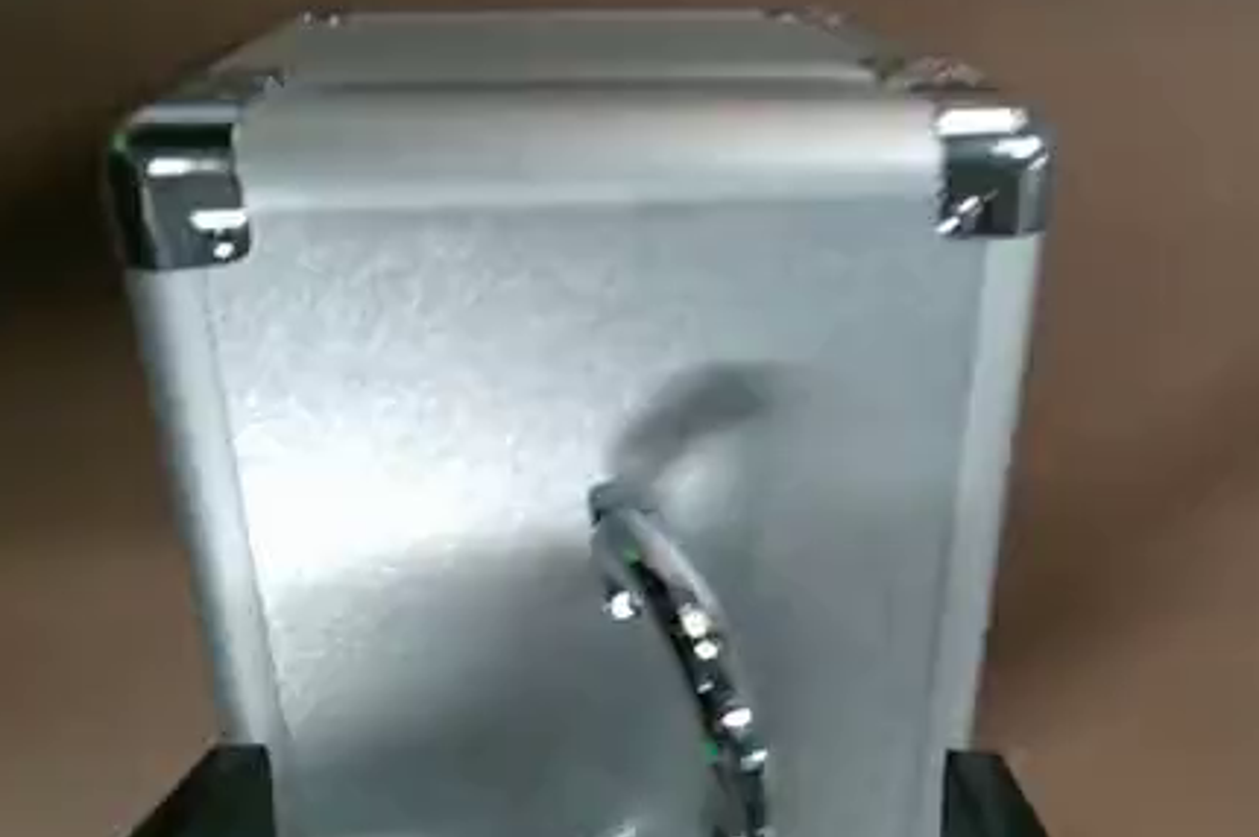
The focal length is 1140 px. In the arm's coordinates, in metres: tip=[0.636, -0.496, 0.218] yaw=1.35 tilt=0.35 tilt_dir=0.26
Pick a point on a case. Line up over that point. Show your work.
Case: pixel (499, 557)
Going straight down, the gripper lands at: (581, 538)
Gap right in the picture ≈ -0.015 m
Gap up in the picture ≈ -0.003 m
Picture right, in the arm's axes = (cos(yaw), sin(yaw)) = (cos(1.35), sin(1.35)) = (0.219, 0.976)
Picture up, in the arm's axes = (-sin(yaw), cos(yaw)) = (-0.976, 0.219)
Move = gap right × picture right + gap up × picture up = -0.015 × (0.219, 0.976) + (-0.003) × (-0.976, 0.219) = (0.000, -0.015) m
Goal = tip + move = (0.636, -0.496) + (0.000, -0.015) = (0.636, -0.511) m
Length of the move = √(0.000² + (-0.015)²) = 0.015 m
Lined up to begin with (within 0.02 m)? 0.015 < 0.02, so yes
